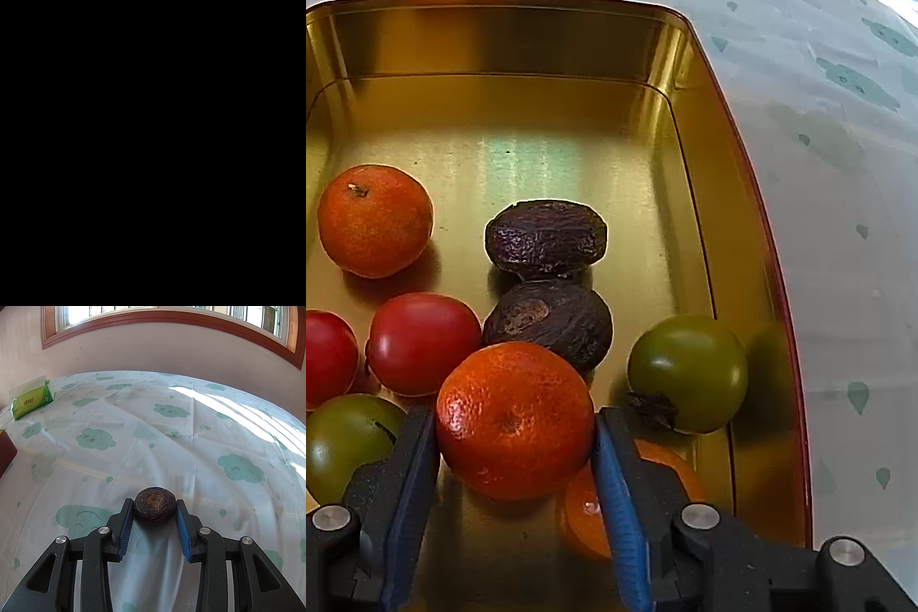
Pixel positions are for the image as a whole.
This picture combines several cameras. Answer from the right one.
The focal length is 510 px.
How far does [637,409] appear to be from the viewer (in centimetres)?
15.0

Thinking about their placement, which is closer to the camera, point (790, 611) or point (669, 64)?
point (790, 611)

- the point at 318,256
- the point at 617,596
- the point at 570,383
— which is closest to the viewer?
the point at 570,383

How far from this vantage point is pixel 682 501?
3.39 inches

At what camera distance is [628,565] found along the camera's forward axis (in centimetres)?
7.7

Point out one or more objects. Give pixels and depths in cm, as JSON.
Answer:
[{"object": "gold tin tray", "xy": [509, 77], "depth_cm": 22.7}, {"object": "orange fruit", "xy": [584, 515], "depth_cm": 12.7}, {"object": "orange tangerine", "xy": [516, 420], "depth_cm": 10.6}]

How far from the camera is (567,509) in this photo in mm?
131

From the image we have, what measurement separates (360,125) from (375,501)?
0.18 meters

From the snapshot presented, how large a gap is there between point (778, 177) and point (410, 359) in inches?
7.30

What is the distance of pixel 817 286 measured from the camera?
0.675ft

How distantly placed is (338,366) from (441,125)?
0.409 ft

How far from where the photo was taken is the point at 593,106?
0.23 metres

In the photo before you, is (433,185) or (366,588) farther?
(433,185)

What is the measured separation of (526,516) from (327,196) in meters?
0.12

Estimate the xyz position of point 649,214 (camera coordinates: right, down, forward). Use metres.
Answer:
(0.016, -0.037, 0.205)

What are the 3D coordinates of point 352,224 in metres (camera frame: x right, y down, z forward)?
(-0.081, -0.026, 0.143)

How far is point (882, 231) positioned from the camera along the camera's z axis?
23.1cm

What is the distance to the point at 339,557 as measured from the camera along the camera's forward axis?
6.4 centimetres
